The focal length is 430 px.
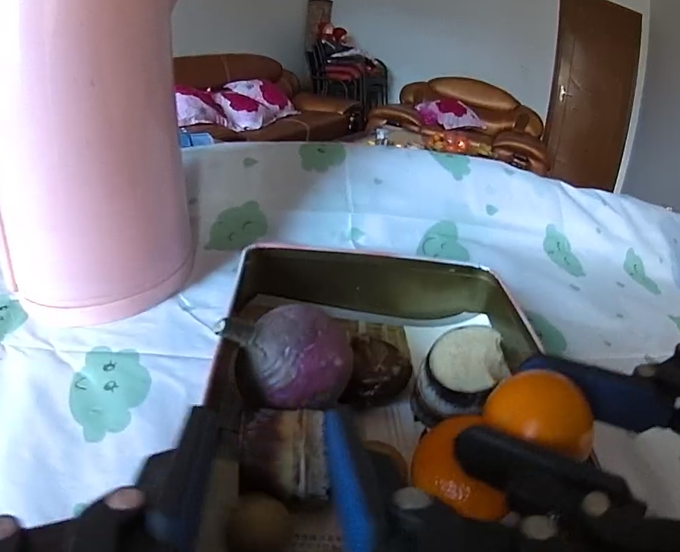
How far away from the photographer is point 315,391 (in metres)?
0.161

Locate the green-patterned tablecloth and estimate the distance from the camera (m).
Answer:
[38, 364], 0.187 m

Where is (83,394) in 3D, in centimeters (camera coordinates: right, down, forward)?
(-12.6, 5.8, 17.6)

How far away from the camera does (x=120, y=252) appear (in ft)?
0.737

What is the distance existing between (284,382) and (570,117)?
4.466 metres

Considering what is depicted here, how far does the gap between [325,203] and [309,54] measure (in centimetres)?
416.7

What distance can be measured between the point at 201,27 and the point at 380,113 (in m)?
1.599

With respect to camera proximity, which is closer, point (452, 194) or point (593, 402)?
point (593, 402)

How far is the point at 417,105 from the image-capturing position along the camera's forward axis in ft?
11.708

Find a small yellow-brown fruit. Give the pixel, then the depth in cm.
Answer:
[260,521], 11.4 cm

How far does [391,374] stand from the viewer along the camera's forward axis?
0.629 ft

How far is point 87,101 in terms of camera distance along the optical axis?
0.589ft

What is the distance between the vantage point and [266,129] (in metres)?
2.512

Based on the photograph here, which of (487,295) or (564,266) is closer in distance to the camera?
(487,295)

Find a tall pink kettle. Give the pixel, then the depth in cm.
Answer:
(79, 129), 18.3 cm

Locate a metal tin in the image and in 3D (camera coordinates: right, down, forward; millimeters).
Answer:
(370, 268), at (18, -5, 244)

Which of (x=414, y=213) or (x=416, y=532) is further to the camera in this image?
(x=414, y=213)

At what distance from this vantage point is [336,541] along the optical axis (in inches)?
5.36

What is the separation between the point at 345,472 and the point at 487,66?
14.492 feet

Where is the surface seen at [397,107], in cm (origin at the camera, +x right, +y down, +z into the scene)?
(52.7, -144.1, 342.2)

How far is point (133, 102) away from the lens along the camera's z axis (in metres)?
0.201
